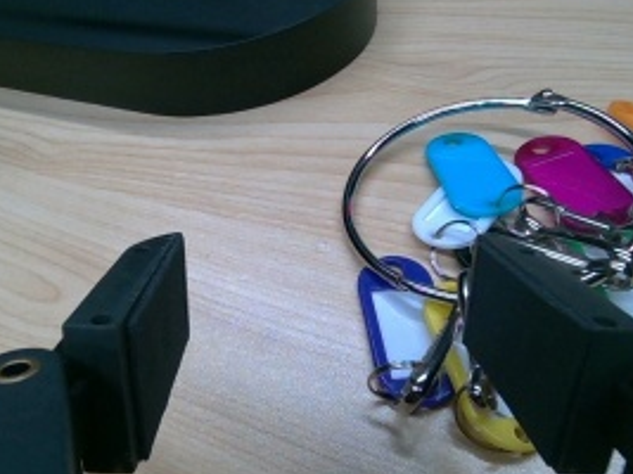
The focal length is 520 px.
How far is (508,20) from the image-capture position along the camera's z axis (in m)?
0.25

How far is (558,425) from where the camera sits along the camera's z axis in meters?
0.07

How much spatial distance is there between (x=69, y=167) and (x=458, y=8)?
0.20 meters

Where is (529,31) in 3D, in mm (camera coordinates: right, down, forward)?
(96, -92, 240)

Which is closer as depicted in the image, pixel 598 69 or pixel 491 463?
pixel 491 463

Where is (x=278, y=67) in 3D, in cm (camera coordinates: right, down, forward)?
(-1.6, -6.8, 21.0)

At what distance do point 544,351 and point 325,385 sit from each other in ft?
0.22

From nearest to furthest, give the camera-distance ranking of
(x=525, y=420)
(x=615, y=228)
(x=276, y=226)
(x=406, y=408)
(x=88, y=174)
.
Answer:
1. (x=525, y=420)
2. (x=406, y=408)
3. (x=615, y=228)
4. (x=276, y=226)
5. (x=88, y=174)

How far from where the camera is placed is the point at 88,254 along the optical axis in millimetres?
172

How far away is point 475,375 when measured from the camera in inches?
4.64

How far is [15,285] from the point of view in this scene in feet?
0.54

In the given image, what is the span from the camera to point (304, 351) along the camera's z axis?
14.1cm

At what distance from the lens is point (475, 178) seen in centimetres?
16.9

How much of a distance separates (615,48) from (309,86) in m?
0.13

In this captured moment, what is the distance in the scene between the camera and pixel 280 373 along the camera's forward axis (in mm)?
137

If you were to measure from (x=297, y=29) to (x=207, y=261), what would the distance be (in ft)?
0.33

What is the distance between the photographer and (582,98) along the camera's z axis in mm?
205

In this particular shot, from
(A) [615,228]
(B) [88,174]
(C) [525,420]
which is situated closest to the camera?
(C) [525,420]

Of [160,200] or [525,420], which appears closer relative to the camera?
[525,420]

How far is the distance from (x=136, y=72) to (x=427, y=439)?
0.18m

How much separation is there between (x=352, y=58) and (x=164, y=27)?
11.4 centimetres

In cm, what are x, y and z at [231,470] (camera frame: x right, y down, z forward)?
(-2.1, 5.6, 12.1)

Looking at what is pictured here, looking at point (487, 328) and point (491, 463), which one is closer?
point (487, 328)
